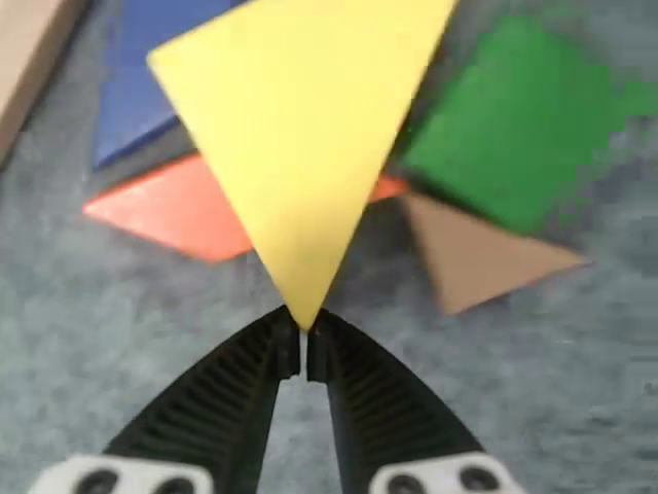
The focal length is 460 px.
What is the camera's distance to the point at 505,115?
0.101 meters

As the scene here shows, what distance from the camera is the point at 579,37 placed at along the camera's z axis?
0.104m

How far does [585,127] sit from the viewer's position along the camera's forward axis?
0.335 feet

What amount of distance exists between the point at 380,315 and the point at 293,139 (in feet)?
0.177

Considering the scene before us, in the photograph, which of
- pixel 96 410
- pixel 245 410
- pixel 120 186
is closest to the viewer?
pixel 245 410

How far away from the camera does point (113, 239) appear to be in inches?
4.77

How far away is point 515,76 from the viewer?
0.099m

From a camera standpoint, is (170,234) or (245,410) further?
(170,234)

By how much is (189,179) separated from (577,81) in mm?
88

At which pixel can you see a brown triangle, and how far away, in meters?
(478, 257), 0.114 meters

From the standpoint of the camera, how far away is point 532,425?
0.137 metres

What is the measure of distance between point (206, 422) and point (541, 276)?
0.276 feet

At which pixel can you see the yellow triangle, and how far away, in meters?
[299, 133], 0.100 meters

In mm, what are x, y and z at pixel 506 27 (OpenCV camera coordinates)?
(34, -45, 95)

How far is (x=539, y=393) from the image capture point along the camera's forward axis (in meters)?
0.134

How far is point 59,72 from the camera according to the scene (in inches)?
4.24

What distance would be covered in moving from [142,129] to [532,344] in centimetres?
11.3

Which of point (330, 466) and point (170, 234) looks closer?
point (170, 234)

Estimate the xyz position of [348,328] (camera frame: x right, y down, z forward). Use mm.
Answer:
(2, 20, 115)
